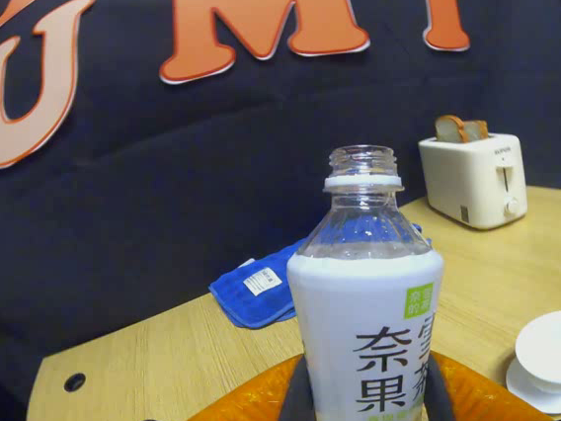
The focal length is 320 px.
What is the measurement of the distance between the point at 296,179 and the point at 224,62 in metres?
0.204

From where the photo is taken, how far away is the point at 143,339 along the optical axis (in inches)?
13.65

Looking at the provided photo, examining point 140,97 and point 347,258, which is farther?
point 140,97

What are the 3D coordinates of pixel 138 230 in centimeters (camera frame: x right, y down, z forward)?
(-18.7, 2.7, 38.4)

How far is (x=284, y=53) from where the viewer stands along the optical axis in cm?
37.7

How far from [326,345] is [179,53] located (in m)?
0.389

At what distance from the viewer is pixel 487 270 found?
26.4cm

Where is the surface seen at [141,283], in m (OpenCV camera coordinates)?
(-0.197, 0.107, 0.398)

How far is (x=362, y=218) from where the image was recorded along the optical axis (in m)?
0.104

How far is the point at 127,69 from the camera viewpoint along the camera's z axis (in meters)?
0.323

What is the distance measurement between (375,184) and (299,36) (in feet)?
1.215

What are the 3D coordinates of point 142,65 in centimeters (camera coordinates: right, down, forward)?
(-18.2, -19.9, 32.8)

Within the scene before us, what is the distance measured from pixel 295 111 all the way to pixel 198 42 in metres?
0.171

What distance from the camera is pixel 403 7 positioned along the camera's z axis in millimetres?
404

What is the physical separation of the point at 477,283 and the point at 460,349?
3.78 inches

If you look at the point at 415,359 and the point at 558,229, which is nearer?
the point at 415,359

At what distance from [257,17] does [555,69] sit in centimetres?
49.2

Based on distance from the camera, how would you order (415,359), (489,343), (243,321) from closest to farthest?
(415,359), (489,343), (243,321)

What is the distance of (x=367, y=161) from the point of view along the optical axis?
4.15 inches

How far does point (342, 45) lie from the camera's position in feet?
1.285

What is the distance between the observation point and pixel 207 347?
0.297 metres

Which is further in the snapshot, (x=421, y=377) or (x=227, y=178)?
(x=227, y=178)

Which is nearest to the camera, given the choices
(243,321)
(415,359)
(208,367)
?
(415,359)
